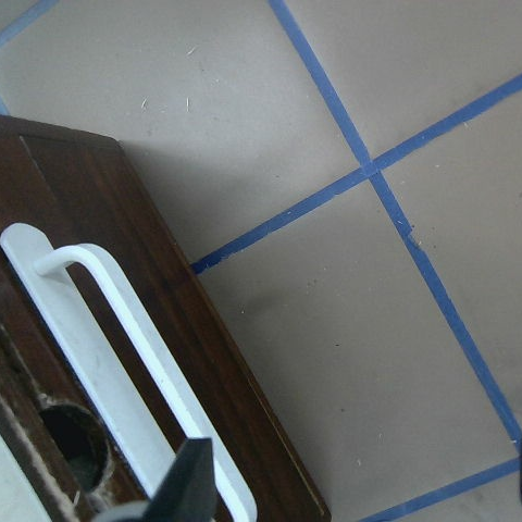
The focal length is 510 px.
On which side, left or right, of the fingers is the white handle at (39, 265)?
Left.
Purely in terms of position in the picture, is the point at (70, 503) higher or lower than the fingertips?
Lower.
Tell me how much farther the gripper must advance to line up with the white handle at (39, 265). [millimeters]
Approx. 76 mm.
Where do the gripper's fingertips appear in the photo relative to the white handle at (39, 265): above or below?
Below.
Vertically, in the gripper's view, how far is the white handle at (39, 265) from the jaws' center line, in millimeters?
Up: 49 mm.
